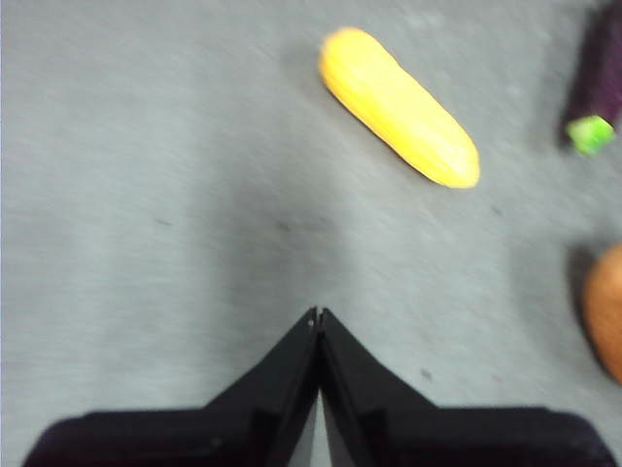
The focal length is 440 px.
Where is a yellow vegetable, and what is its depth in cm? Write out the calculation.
Position in the image: (360, 72)
Opposite edges: (377, 134), (423, 89)
Apparent size = sqrt((423 - 377)**2 + (134 - 89)**2) = 64 px
Physical size ~ 4.1 cm
Depth = focal length * physical size / apparent size = 440 * 4.1 / 64 = 28.2 cm
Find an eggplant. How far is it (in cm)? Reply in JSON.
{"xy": [595, 104], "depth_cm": 31.4}
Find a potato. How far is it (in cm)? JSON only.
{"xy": [604, 284], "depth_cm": 26.6}
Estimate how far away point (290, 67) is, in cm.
32.8
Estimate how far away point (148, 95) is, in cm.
30.4
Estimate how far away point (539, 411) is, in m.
0.057
